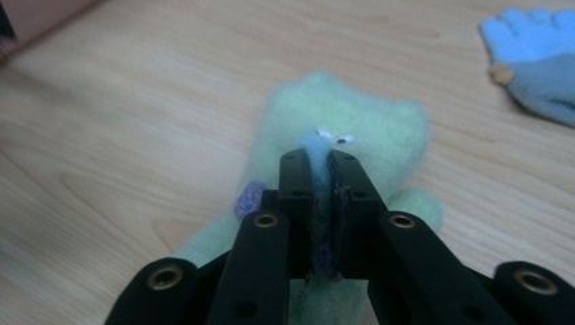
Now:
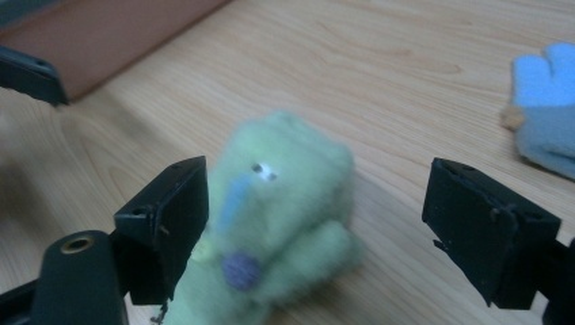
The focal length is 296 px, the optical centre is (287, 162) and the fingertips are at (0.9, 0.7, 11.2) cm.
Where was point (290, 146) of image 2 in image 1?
[355, 107]
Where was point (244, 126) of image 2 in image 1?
[281, 89]
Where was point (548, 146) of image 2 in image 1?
[551, 94]
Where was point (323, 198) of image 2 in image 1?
[411, 163]
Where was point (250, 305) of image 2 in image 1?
[344, 291]
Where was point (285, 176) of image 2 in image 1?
[362, 141]
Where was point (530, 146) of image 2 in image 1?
[536, 96]
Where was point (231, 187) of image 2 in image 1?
[309, 154]
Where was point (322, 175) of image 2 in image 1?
[402, 136]
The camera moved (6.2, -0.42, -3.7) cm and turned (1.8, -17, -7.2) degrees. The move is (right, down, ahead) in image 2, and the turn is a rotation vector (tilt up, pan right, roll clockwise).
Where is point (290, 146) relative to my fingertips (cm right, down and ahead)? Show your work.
Same point in image 1: (355, 107)
Lens distortion: small
Without the rotation = (355, 107) rotated by (-1.8, 17, 7.2) degrees = (464, 126)
Shift in x = 464 - 290 = 174 px
Pixels from centre = 464 - 287 = 177 px
Depth = (focal length * move right - pixels from centre * move ahead) / shift = (296 * 6.2 - 177 * (-3.7)) / 174 = (1835.2 - (-654.9)) / 174 = 2490.1 / 174 = 14.3 cm
Right of the camera = (x - centre x) * depth / focal length = (290 - 287) * 14.3 / 296 = 0.1 cm
Down from the camera = (y - centre y) * depth / focal length = (146 - 162) * 14.3 / 296 = -0.8 cm
Offset = (right, down, depth) - fingertips = (0.1, -0.8, 14.3) - (0.9, 0.7, 11.2) = (-0.8, -1.5, 3.1) cm
Would the fingertips close on that exact spot? no
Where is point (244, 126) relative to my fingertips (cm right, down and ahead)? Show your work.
Same point in image 1: (281, 89)
Lens distortion: small
Without the rotation = (281, 89) rotated by (-1.8, 17, 7.2) degrees = (380, 101)
Shift in x = 380 - 244 = 136 px
Pixels from centre = 380 - 287 = 93 px
Depth = (focal length * move right - pixels from centre * move ahead) / shift = (296 * 6.2 - 93 * (-3.7)) / 136 = (1835.2 - (-344.1)) / 136 = 2179.3 / 136 = 16.0 cm
Right of the camera = (x - centre x) * depth / focal length = (244 - 287) * 16.0 / 296 = -2.3 cm
Down from the camera = (y - centre y) * depth / focal length = (126 - 162) * 16.0 / 296 = -1.9 cm
Offset = (right, down, depth) - fingertips = (-2.3, -1.9, 16.0) - (0.9, 0.7, 11.2) = (-3.2, -2.6, 4.8) cm
Would the fingertips close on that exact spot? no
